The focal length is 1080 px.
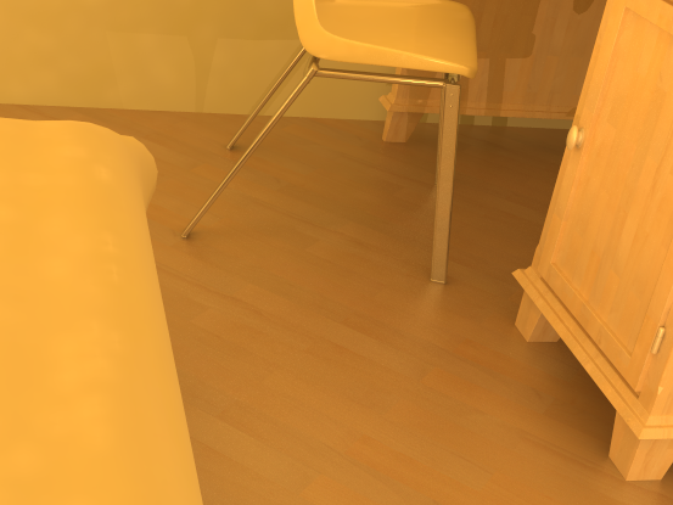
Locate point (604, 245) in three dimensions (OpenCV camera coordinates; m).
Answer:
(0.43, -0.01, 1.79)

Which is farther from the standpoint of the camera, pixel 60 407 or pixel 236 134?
pixel 236 134

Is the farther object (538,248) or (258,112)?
(258,112)

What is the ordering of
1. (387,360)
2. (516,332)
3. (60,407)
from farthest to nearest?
(516,332), (387,360), (60,407)

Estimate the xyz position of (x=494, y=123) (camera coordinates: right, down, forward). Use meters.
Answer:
(0.44, -0.36, 3.06)

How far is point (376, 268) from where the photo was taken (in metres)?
2.21

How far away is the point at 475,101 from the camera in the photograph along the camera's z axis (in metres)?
2.82

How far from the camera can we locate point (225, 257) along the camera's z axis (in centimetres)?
215

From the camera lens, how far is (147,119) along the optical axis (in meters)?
2.72

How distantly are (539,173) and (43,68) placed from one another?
1.28 metres

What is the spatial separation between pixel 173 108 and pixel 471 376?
4.12 feet

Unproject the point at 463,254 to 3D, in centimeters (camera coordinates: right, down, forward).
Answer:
(27, 1, 232)

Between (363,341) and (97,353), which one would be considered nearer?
(97,353)

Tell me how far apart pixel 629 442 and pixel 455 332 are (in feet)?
1.39

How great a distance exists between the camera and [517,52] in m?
2.78

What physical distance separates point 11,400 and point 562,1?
2.12 m

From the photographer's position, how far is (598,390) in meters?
1.94

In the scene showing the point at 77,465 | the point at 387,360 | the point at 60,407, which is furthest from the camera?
the point at 387,360

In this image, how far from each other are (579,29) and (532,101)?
211mm

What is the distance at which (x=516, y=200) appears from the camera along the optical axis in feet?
8.61

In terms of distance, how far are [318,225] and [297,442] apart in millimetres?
762

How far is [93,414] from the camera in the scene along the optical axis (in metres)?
0.96

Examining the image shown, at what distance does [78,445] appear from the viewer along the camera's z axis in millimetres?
920
